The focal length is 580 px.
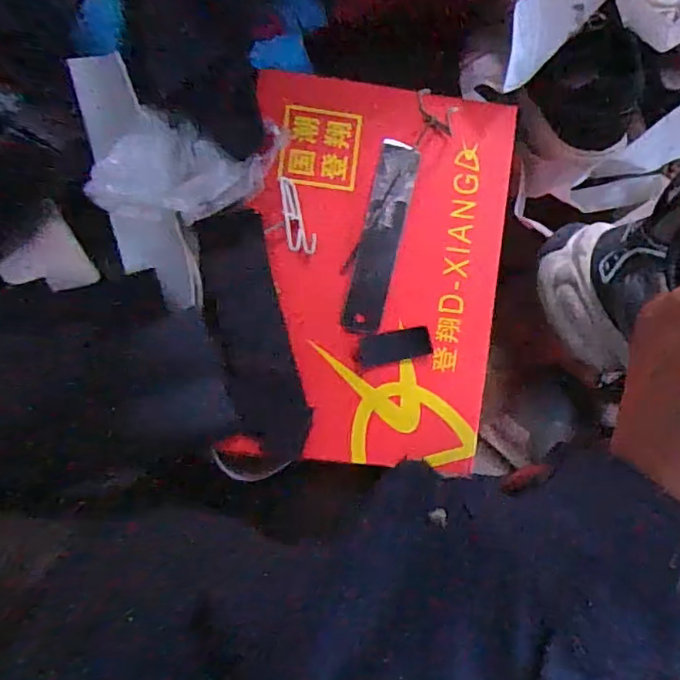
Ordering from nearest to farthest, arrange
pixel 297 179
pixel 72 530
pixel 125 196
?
pixel 72 530
pixel 125 196
pixel 297 179

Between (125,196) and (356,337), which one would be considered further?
(356,337)

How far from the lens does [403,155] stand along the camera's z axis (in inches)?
18.75

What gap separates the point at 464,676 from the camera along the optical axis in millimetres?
458

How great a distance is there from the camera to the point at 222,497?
1.574ft

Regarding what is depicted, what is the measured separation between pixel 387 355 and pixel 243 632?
9.86 inches

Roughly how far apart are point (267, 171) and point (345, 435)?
220 mm

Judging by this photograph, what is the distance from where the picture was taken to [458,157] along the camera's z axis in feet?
1.562

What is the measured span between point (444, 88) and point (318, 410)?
0.292 m

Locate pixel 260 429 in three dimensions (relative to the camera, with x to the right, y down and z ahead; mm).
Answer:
(-64, 75, 502)

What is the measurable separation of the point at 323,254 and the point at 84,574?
0.279 metres

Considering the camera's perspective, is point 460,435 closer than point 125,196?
No

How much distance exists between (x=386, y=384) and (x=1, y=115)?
34.3cm

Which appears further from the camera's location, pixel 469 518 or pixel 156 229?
pixel 469 518

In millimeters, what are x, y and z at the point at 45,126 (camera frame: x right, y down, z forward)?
(-226, -167, 481)

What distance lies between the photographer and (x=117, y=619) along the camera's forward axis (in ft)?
1.300

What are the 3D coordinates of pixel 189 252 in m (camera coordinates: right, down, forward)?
(-0.113, -0.067, 0.463)

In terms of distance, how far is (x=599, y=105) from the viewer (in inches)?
20.53

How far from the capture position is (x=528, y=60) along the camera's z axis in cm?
45.2

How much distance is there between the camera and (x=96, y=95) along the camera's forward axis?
1.377 feet

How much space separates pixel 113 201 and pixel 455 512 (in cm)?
35.6

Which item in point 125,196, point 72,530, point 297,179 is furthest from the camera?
point 297,179

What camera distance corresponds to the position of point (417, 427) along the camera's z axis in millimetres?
483
